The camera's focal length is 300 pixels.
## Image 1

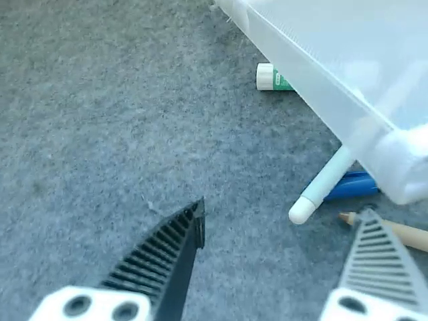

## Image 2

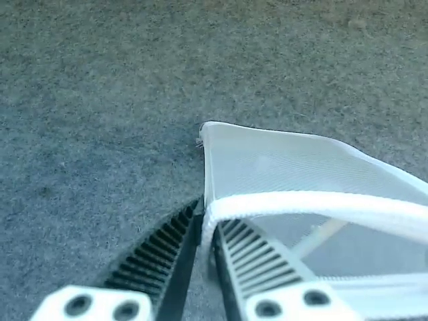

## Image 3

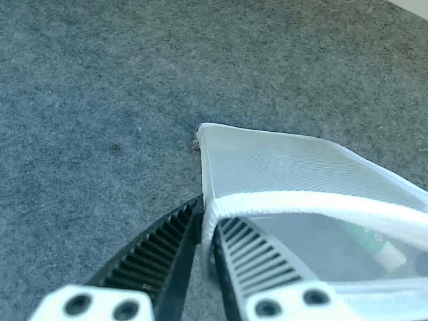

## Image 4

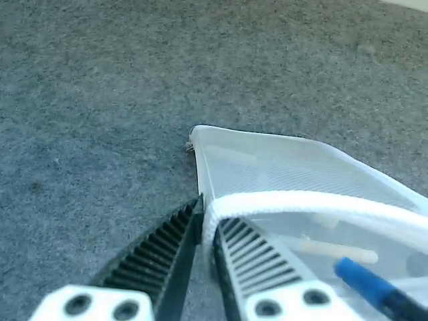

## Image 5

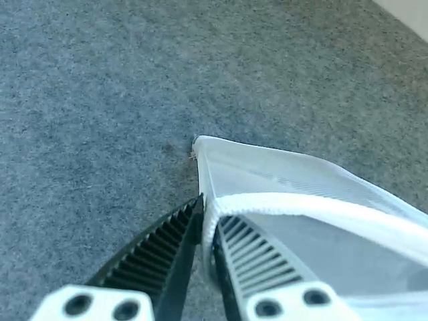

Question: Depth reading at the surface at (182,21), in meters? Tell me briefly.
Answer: Maybe 0.365 metres.

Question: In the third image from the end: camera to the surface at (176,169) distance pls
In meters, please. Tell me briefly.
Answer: 0.292 metres, roughly.

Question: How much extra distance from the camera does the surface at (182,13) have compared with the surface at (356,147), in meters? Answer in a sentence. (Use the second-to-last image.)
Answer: The gap is 0.053 metres.

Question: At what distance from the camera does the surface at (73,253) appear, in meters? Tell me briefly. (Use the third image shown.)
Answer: About 0.256 metres from the camera.

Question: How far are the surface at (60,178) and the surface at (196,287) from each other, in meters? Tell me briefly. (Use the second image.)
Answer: Best guess: 0.167 metres.

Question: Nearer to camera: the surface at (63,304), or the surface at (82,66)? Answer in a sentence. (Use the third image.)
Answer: It looks like the surface at (63,304) is nearer.

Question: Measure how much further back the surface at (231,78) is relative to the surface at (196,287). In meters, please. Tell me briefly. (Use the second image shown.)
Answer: By about 0.079 metres.

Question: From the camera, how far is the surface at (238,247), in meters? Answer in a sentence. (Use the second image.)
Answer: Its depth is about 0.101 metres.

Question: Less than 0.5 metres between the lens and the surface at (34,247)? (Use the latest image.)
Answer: yes

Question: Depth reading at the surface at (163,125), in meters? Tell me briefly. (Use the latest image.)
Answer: 0.311 metres or so.

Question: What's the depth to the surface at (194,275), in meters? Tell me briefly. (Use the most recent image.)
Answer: Around 0.261 metres.

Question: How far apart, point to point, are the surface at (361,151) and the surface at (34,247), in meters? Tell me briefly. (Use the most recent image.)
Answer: roughly 0.329 metres

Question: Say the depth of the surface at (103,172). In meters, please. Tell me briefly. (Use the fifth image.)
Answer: Estimated at 0.284 metres.

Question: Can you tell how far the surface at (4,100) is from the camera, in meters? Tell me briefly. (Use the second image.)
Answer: 0.330 metres, roughly.

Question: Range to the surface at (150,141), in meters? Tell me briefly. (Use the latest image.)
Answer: 0.302 metres or so.

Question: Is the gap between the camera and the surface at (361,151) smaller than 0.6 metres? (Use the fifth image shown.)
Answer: yes

